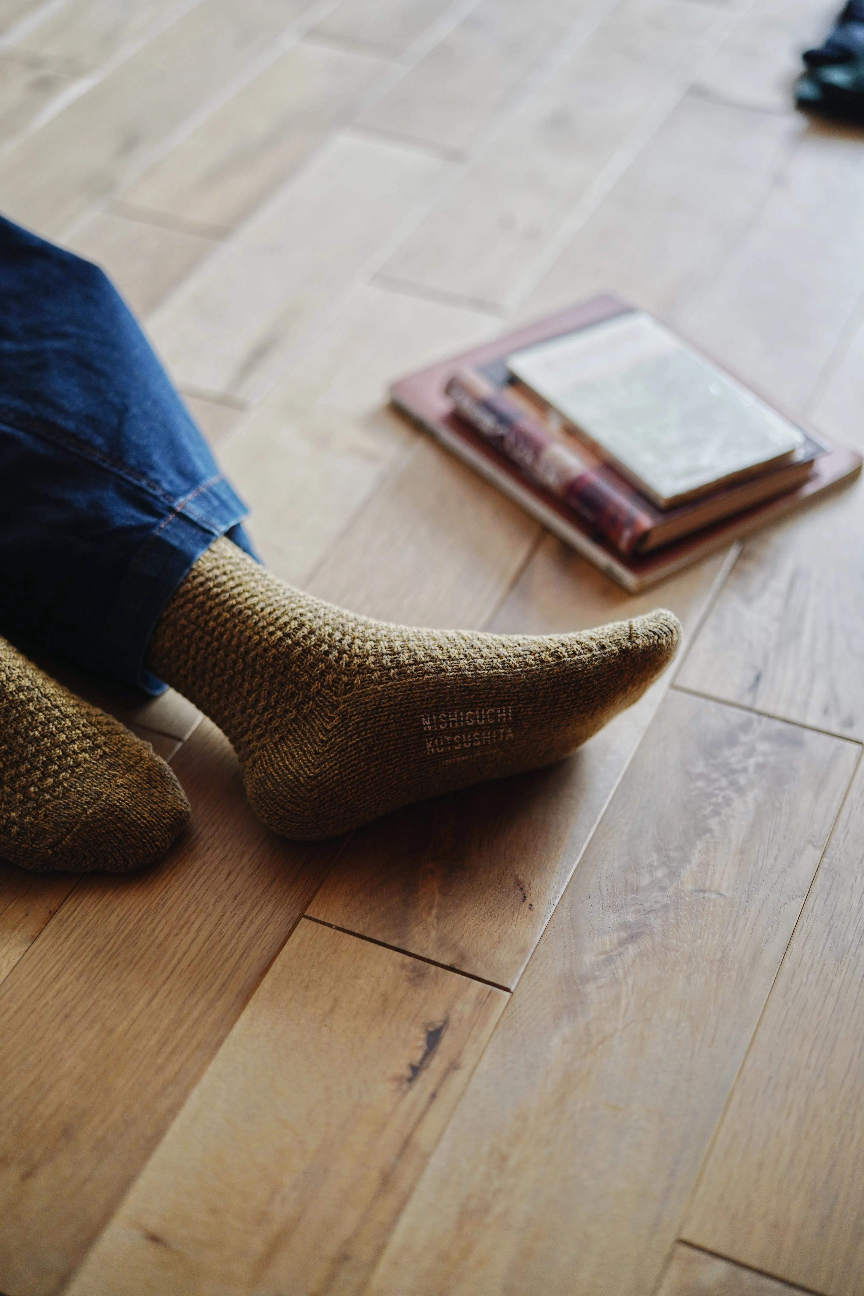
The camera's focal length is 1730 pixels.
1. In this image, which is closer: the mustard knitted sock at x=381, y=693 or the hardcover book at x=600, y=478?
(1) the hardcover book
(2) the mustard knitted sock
2
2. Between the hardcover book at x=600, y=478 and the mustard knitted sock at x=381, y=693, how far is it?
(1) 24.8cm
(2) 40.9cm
1
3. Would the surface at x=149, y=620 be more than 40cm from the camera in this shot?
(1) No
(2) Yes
2
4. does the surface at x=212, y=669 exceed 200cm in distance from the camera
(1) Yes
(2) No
2
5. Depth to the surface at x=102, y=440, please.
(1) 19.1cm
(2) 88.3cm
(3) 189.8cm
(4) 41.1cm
2
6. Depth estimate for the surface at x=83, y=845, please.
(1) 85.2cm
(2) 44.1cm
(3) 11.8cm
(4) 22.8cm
1
